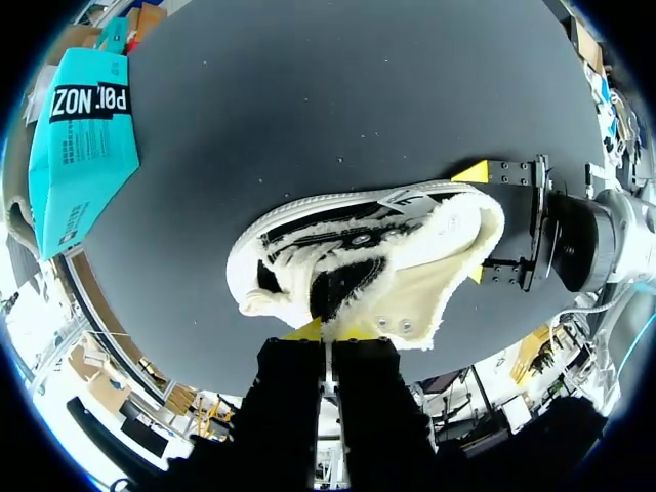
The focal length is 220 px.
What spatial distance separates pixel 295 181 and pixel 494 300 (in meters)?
0.30

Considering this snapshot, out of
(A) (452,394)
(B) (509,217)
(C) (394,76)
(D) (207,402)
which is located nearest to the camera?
(C) (394,76)

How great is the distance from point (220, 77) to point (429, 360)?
1.511 feet

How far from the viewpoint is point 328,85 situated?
15.8cm

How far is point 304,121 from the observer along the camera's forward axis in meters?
0.17

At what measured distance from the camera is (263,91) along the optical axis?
0.531 ft

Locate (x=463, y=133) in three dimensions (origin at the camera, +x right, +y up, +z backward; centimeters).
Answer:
(13.1, 10.5, -16.3)

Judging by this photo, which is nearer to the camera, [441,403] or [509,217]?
[509,217]

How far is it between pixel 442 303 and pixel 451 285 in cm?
2.0

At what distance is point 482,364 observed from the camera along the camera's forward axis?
1.41 m

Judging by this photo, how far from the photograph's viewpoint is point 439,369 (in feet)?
0.93

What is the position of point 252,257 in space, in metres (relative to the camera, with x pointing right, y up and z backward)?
(-0.065, -0.014, -0.174)

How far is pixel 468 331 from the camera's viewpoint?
0.821 ft

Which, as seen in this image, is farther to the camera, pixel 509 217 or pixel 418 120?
pixel 509 217

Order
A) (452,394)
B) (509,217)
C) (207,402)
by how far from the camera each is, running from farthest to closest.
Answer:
(207,402) > (452,394) > (509,217)

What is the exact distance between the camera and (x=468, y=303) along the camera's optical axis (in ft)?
0.76

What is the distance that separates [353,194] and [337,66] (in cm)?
12.4

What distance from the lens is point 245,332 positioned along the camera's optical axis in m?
0.27

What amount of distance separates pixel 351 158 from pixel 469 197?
106 millimetres

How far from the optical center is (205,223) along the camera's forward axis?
0.702 ft

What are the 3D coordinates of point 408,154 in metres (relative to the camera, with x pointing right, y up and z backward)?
(0.071, 0.079, -0.177)

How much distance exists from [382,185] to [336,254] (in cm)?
9.9

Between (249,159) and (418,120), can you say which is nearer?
(418,120)
